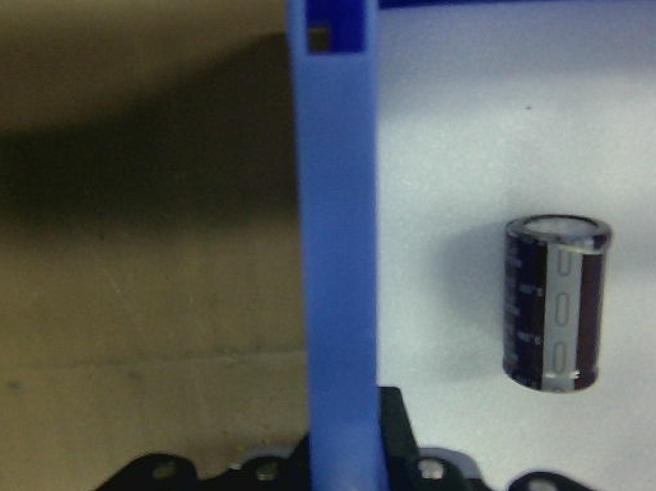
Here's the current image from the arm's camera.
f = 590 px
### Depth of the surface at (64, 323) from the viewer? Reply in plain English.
The distance from the camera to the surface at (64, 323) is 261mm.

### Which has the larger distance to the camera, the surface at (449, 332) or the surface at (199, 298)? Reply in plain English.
Given the surface at (449, 332) and the surface at (199, 298), the farther one from the lens is the surface at (199, 298).

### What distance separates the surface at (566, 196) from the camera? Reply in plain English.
The camera is separated from the surface at (566, 196) by 207mm.

